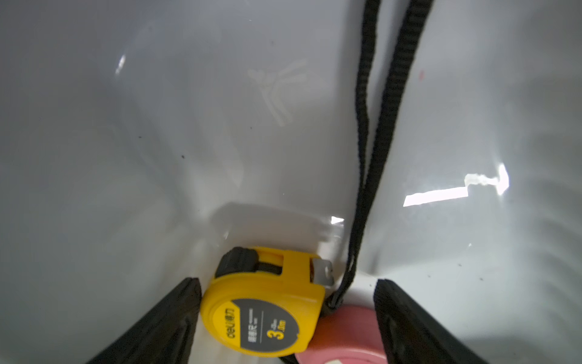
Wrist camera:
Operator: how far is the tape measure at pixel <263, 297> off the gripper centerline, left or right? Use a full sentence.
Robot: Centering the tool tip on the tape measure at pixel <263, 297> calls for a sideways translation of 1.0 centimetres left.
